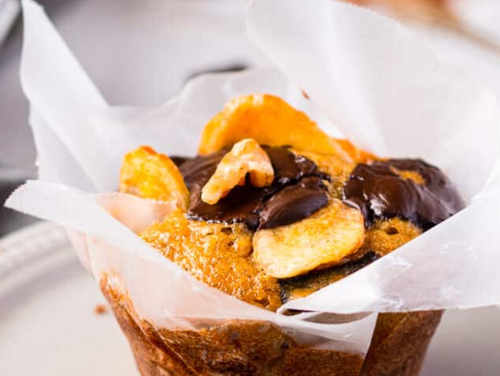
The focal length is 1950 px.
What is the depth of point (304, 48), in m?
0.458
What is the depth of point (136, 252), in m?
0.401
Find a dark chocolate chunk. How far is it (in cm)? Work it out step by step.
Location: (259, 199)
Edges: (191, 192), (326, 189)
Span in the image = √((326 - 191)² + (192 - 189)²) = 135 px
True span ≈ 2.9 cm
Depth = focal length · true span / span in the image = 1950 · 2.9 / 135 = 41.9 cm
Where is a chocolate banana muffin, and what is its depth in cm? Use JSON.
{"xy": [270, 259], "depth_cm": 40.8}
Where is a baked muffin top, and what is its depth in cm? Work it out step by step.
Location: (281, 201)
Edges: (120, 187), (460, 207)
Span in the image = √((460 - 120)² + (207 - 187)²) = 341 px
True span ≈ 7.4 cm
Depth = focal length · true span / span in the image = 1950 · 7.4 / 341 = 42.3 cm
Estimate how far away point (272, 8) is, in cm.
45.1
